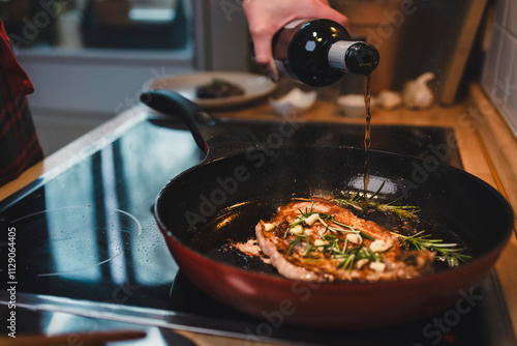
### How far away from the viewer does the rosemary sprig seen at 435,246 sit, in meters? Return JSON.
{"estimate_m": 0.574}

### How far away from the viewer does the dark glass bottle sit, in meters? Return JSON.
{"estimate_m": 0.687}

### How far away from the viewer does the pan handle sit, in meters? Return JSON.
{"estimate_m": 0.736}

